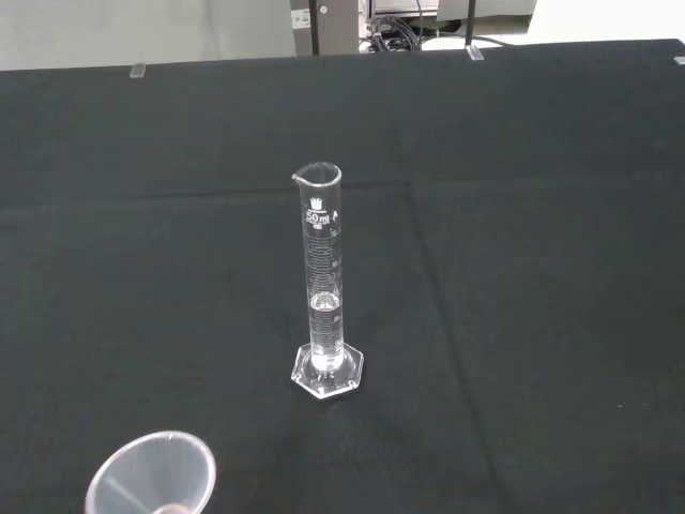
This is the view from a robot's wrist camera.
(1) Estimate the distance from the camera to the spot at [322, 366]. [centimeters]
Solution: 52.0 cm
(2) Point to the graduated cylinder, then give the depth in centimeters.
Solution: [324, 285], 46.2 cm
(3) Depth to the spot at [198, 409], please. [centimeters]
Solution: 51.2 cm
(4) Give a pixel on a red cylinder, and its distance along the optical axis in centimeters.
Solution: I don't see any red cylinder in this image.
